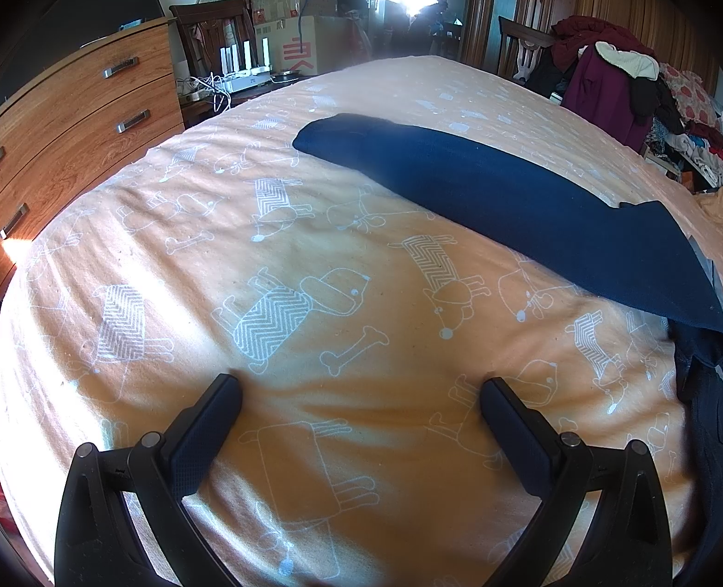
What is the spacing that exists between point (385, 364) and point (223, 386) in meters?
0.06

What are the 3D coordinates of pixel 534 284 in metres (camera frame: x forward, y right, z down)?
(0.132, 0.091, -0.005)

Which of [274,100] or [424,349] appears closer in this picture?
[424,349]

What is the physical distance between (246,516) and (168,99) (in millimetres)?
1037

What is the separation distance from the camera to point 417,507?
2.69 inches

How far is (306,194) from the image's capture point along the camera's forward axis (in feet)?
0.53

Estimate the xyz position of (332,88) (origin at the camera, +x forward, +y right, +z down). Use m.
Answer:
(0.339, -0.042, -0.298)

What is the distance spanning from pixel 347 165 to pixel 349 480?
185 millimetres

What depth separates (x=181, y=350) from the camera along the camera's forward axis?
0.314 feet

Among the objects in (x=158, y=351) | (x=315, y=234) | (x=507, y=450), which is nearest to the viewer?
(x=507, y=450)

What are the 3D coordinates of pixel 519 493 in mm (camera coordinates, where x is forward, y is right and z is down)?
(69, 54, 68)

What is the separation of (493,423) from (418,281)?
0.07 meters

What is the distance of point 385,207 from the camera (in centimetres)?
15.9

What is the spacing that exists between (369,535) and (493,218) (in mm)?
165

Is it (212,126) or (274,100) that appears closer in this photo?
(212,126)

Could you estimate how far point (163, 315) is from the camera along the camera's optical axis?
0.10 m

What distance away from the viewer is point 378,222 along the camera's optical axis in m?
0.15

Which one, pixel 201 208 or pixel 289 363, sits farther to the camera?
pixel 201 208

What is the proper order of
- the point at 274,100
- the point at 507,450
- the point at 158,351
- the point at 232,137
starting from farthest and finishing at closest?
1. the point at 274,100
2. the point at 232,137
3. the point at 158,351
4. the point at 507,450

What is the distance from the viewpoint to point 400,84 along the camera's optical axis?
392 millimetres

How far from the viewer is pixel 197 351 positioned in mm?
96

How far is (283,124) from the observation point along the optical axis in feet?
0.78

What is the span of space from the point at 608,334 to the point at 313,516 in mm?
168
